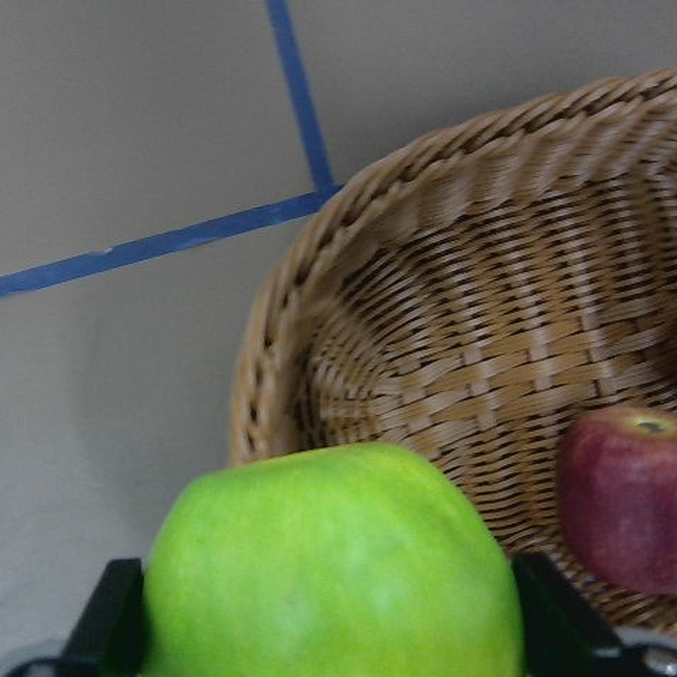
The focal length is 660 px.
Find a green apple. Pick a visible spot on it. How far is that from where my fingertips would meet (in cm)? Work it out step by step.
Where the fingertips would meet: pixel (323, 574), depth: about 16.0 cm
Green apple: pixel (329, 566), depth: about 13.2 cm
Ahead = object depth - fingertip depth = 13.2 - 16.0 = -2.8 cm
Right of the fingertips: about -0.1 cm
Down from the fingertips: about -1.2 cm
Total distance = sqrt(ahead^2 + right^2 + down^2) = sqrt((-2.8)^2 + (-0.1)^2 + (-1.2)^2) = 3.0 cm
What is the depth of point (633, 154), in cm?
32.0
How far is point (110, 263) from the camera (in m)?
0.306
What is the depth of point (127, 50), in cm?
30.0
